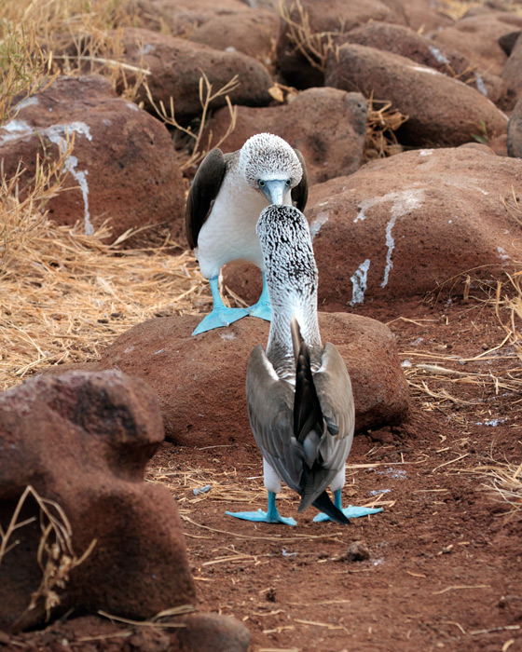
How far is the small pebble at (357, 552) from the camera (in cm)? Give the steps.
Edges: (345, 556), (370, 556)
Physical size ≈ 9.0 cm
Size in the image = 370 − 345 = 25 px
Focal length ≈ 1630 px
Distance = focal length × physical size ÷ size in the image = 1630 × 9.0 ÷ 25 = 586.8 cm
